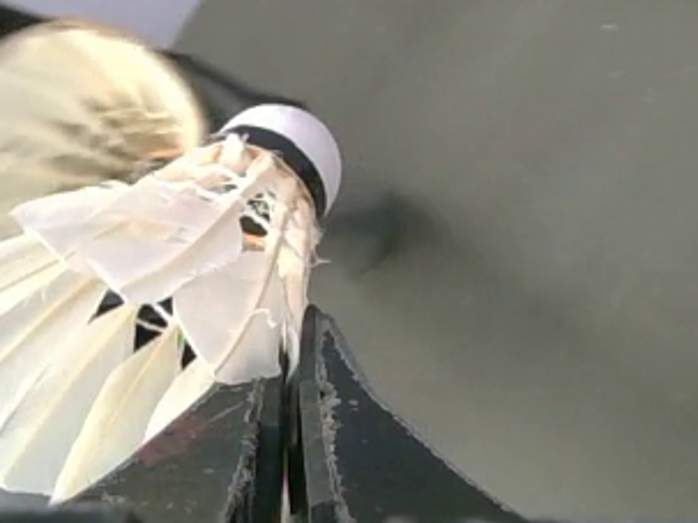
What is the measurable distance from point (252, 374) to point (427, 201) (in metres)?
0.475

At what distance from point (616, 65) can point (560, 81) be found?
0.035 meters

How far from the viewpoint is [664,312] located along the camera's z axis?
46.5 centimetres

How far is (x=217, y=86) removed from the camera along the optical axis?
0.333m

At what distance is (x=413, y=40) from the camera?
0.636 metres

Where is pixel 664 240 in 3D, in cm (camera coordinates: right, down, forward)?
(16.5, -1.1, 47.7)

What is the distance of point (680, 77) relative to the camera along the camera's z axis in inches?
19.73

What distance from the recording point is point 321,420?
0.098m

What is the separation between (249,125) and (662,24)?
0.421 m

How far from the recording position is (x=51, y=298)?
14.6 centimetres

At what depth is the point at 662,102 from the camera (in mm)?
503

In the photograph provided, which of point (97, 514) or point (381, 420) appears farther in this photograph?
point (381, 420)

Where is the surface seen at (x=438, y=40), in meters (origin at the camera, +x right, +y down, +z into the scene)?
(0.062, -0.154, 0.622)

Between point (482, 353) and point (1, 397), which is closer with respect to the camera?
point (1, 397)

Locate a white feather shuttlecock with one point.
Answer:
(132, 309)

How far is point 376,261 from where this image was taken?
1.939 ft

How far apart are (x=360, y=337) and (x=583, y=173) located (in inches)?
6.74

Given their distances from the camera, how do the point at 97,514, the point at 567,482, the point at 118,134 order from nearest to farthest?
the point at 97,514, the point at 118,134, the point at 567,482
